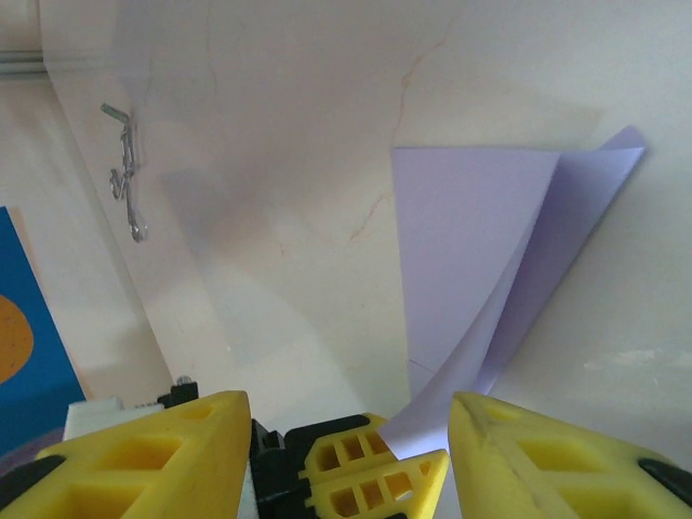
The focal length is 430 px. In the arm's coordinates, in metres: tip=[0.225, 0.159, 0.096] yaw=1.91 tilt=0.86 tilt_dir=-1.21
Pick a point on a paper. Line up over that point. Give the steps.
Paper: at (495, 222)
Where the gripper would land: (540, 283)
Gap right in the image ≈ -0.020 m
Gap up in the image ≈ 0.016 m
Image right, in the arm's axes = (cos(yaw), sin(yaw)) = (cos(1.91), sin(1.91)) = (-0.333, 0.943)
Image up, in the arm's axes = (-sin(yaw), cos(yaw)) = (-0.943, -0.333)
Move = gap right * image right + gap up * image up = -0.020 * (-0.333, 0.943) + 0.016 * (-0.943, -0.333) = (-0.008, -0.024) m
Goal = tip + move = (0.225, 0.159) + (-0.008, -0.024) = (0.217, 0.135) m
Length of the move = sqrt((-0.008)^2 + (-0.024)^2) = 0.025 m
Lined up before moving (within 0.02 m)? 0.025 >= 0.02, so no
